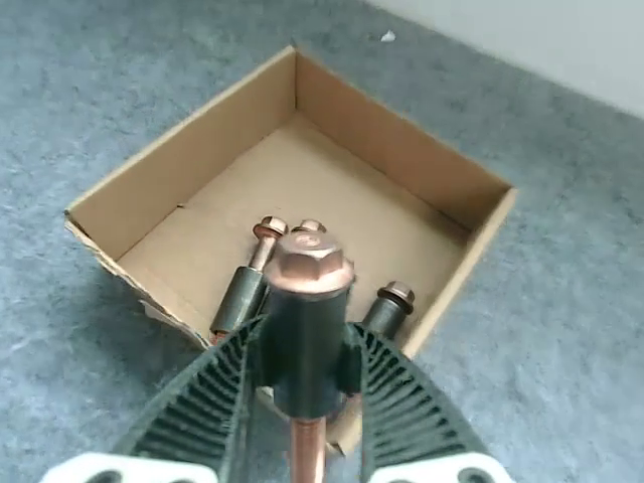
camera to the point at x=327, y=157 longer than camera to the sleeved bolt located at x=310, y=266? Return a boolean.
true
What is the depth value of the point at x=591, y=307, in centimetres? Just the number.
25.7
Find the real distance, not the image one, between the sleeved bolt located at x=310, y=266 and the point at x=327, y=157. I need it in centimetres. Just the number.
19.5
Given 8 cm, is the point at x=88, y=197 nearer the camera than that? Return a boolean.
false
